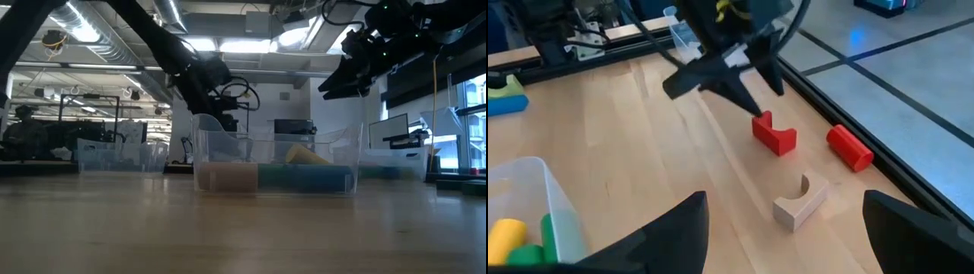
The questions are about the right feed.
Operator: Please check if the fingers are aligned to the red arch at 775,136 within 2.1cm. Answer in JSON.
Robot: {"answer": false}
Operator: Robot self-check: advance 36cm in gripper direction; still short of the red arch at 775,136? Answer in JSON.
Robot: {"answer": false}
